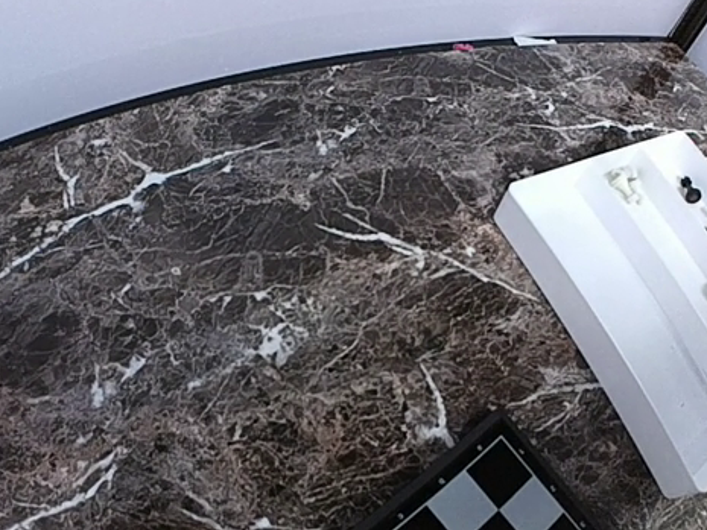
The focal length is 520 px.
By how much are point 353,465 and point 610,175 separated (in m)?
0.34

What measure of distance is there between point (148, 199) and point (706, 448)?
466 millimetres

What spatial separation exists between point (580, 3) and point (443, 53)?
23.6 cm

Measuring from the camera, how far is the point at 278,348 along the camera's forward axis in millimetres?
324

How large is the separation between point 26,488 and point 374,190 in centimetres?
32.1

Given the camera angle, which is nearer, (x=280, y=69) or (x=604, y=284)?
(x=604, y=284)

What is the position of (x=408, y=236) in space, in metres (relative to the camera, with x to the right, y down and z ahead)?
(0.040, -0.021, 0.381)

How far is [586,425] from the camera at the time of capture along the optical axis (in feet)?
1.06

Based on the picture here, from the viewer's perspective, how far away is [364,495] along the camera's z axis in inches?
11.17

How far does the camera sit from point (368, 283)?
14.04 inches

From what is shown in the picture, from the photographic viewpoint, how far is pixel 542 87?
506mm

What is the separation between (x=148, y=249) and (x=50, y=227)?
3.28 inches

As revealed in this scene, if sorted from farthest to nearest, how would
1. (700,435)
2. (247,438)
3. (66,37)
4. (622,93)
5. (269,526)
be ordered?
(622,93), (66,37), (700,435), (247,438), (269,526)

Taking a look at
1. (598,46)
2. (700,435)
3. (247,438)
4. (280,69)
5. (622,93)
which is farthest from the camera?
(598,46)

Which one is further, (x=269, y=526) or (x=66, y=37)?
(x=66, y=37)

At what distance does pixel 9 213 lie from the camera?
1.127 feet

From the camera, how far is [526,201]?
1.348 ft

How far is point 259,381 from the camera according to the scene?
310 millimetres

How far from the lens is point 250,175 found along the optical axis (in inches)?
15.32

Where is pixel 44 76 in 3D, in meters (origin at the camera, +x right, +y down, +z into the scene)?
(-0.263, -0.164, 0.375)

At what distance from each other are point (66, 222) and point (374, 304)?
0.770ft

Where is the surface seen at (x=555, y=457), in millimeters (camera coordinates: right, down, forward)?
(133, 126, 309)

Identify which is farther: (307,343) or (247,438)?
(307,343)
